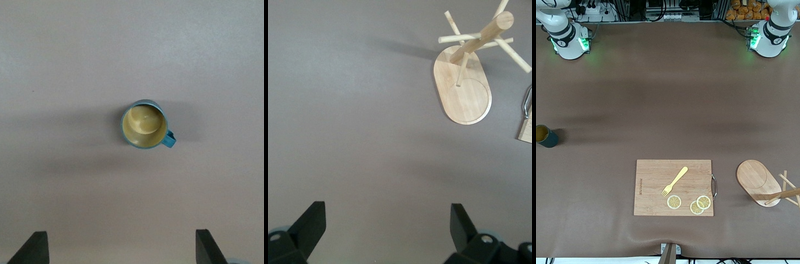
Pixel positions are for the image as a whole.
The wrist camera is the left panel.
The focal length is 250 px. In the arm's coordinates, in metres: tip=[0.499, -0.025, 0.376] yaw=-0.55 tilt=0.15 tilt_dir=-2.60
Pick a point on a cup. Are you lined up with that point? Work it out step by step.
Cup: at (143, 124)
Spot straight below the gripper: (145, 126)
Offset right in the picture ≈ -0.003 m
Offset up in the picture ≈ 0.003 m
Picture right, in the arm's axes = (cos(yaw), sin(yaw)) = (cos(-0.55), sin(-0.55)) = (0.853, -0.523)
Picture up, in the arm's axes = (-sin(yaw), cos(yaw)) = (0.523, 0.853)
Move = offset right * picture right + offset up * picture up = -0.003 * (0.853, -0.523) + 0.003 * (0.523, 0.853) = (-0.001, 0.004) m
New position = tip + move = (0.499, -0.025) + (-0.001, 0.004) = (0.498, -0.021) m
Distance to move = sqrt((-0.001)^2 + 0.004^2) = 0.004 m
Lined up (within 0.02 m)? 0.004 < 0.02, so yes
